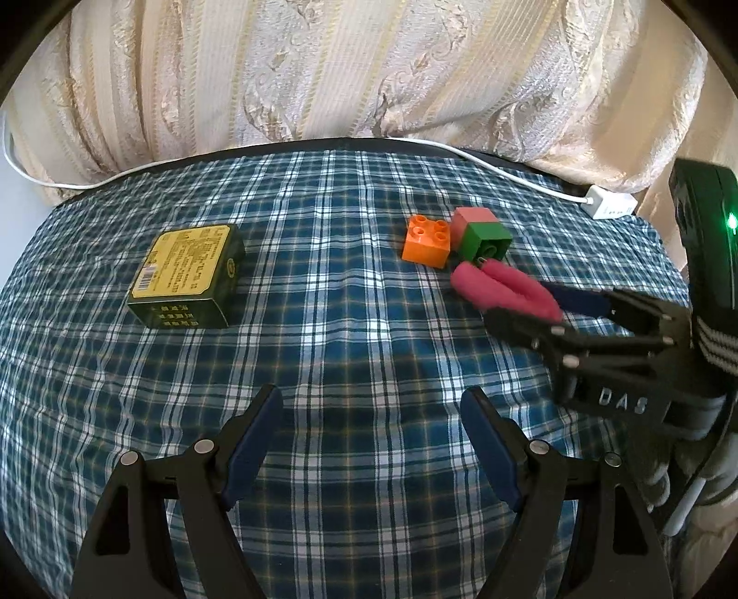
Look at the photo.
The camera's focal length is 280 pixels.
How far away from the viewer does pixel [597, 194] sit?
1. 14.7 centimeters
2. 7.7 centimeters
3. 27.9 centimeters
3.

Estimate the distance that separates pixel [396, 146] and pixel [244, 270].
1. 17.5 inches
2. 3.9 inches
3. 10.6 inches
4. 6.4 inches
3.

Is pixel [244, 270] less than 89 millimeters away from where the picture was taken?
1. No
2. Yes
1.

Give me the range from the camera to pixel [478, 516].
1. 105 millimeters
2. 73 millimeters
1.

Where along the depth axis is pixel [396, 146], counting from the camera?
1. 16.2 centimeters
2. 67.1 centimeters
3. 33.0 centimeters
3.

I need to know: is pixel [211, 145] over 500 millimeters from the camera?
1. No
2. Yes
1.

